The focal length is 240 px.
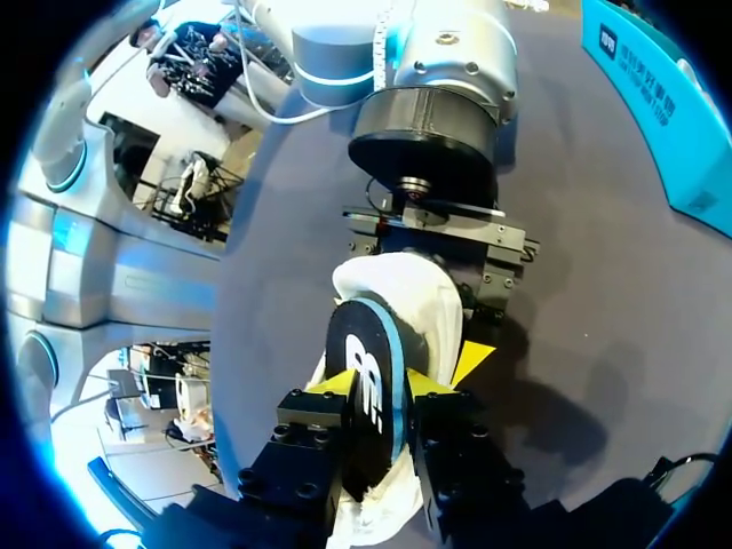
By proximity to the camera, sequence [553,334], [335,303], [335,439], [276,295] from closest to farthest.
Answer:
1. [335,439]
2. [553,334]
3. [335,303]
4. [276,295]

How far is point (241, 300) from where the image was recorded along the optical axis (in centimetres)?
31.0

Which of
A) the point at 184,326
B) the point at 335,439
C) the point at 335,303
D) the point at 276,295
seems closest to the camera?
the point at 335,439

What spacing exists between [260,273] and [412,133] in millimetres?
292

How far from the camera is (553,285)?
0.162 metres

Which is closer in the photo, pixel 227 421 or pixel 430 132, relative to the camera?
pixel 430 132

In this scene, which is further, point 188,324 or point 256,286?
point 188,324

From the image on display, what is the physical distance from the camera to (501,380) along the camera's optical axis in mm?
167

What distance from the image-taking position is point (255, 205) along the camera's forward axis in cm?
33.7

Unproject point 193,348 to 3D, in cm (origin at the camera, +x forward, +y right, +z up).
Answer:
(92.3, -96.8, -34.4)

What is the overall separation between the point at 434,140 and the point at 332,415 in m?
0.102

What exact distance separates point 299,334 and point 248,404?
157 millimetres

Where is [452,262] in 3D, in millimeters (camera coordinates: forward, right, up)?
(200, 60, 16)

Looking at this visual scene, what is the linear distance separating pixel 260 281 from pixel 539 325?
32.4 cm

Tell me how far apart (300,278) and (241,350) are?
0.501 ft

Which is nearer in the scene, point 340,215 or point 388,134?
point 388,134

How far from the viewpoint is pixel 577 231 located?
0.157 m

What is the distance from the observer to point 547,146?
175 millimetres

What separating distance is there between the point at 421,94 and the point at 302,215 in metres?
0.244

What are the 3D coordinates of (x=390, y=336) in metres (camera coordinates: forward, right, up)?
(0.095, 0.003, -0.022)

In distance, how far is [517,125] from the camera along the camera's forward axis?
19.1 cm

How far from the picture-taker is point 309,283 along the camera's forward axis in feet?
0.855

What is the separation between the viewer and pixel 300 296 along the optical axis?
263 millimetres
